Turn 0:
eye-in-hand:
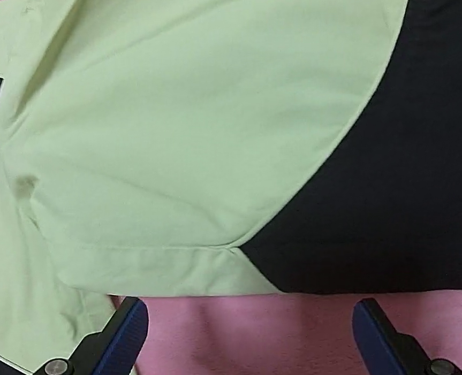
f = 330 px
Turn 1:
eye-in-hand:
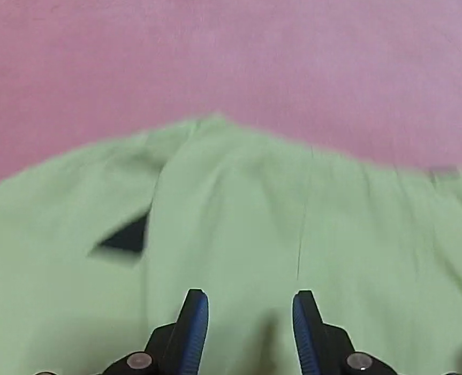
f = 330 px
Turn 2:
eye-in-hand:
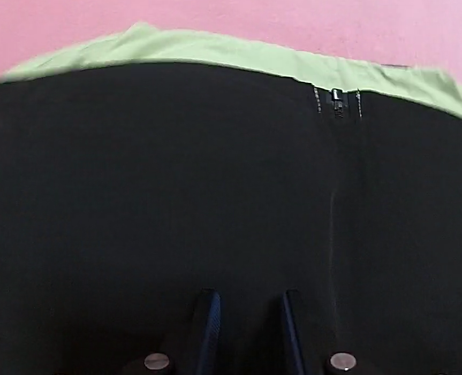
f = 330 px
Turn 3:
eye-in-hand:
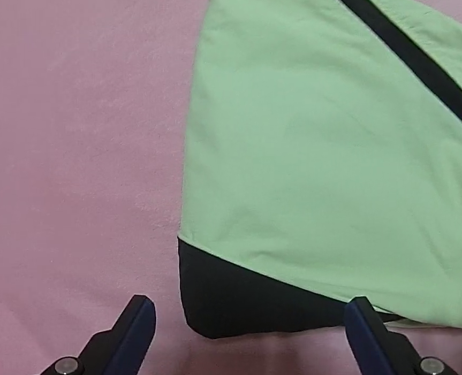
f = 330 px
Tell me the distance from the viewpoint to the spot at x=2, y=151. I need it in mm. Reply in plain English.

Depth: 267 millimeters.

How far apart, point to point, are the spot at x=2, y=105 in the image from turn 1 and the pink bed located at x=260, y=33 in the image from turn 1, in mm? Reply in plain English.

My estimate is 238 millimeters.

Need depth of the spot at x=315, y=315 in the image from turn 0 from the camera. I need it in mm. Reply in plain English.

158 millimeters from the camera.

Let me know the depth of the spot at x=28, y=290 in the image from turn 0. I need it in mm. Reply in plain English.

I'd estimate 199 millimeters.

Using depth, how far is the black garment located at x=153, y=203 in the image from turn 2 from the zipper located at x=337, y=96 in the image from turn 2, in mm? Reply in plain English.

Around 108 millimeters, point to point.

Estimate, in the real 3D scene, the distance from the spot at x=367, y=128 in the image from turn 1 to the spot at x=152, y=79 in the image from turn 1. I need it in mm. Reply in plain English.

Roughly 171 millimeters.

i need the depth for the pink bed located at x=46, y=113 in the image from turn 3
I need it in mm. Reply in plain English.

273 millimeters.

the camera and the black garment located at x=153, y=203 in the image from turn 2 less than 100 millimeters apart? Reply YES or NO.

NO

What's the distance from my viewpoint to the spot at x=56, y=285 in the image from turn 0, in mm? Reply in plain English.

About 193 millimeters.

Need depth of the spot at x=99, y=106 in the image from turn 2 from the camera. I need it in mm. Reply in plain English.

148 millimeters from the camera.

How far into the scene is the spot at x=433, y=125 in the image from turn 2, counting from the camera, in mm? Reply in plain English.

I'd say 164 millimeters.

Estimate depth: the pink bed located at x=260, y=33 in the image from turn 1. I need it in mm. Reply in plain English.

291 millimeters.

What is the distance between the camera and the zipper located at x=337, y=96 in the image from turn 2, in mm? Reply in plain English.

164 millimeters from the camera.

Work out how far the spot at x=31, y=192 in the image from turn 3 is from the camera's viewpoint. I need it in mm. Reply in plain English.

It's about 251 millimeters away.

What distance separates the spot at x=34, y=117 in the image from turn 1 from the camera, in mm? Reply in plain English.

Its depth is about 213 millimeters.

